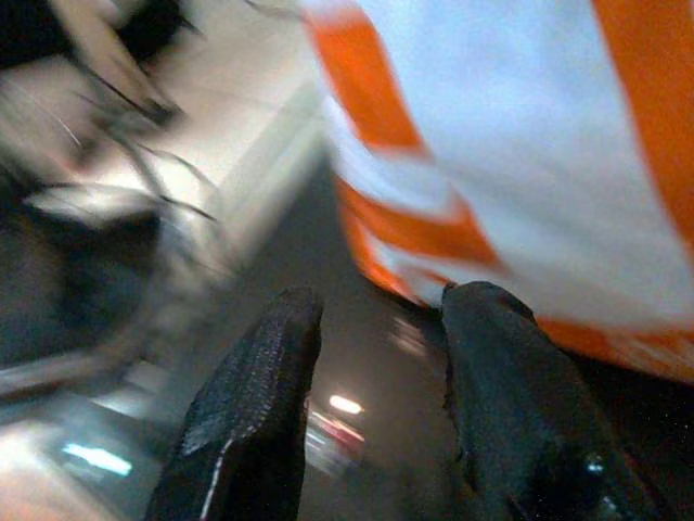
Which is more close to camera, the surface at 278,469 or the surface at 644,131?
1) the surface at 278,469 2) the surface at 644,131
1) the surface at 278,469
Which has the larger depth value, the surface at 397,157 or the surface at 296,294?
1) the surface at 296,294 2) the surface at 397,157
2) the surface at 397,157
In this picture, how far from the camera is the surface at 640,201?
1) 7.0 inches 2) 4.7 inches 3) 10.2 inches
2) 4.7 inches
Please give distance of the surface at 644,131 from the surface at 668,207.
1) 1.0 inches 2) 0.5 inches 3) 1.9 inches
1) 1.0 inches
